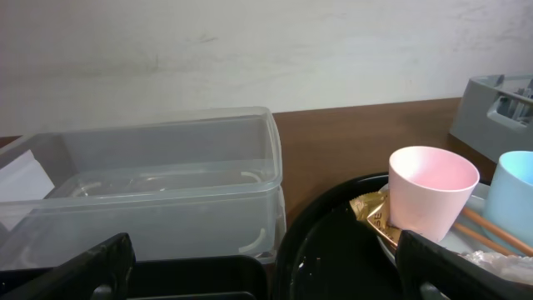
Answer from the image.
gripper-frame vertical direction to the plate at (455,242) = Down.
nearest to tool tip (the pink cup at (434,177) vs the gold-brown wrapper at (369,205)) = The gold-brown wrapper.
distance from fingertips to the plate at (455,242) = 29 cm.
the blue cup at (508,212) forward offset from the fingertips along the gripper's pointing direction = 13 cm.
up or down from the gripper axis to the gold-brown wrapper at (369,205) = Down.
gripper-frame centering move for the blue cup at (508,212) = 23 cm right, 9 cm down.
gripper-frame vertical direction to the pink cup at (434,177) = Down.
